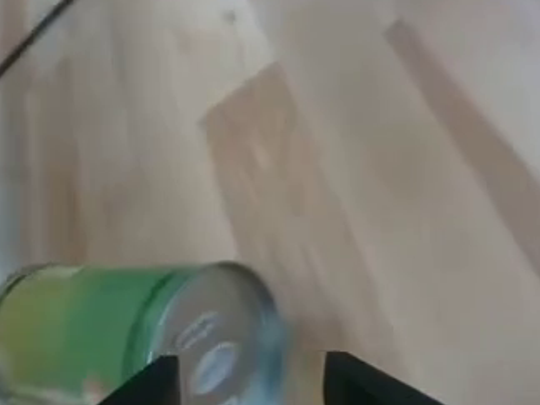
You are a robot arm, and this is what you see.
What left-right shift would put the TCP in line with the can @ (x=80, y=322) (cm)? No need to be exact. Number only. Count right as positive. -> -5
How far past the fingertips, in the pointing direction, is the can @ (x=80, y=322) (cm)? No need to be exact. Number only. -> 6
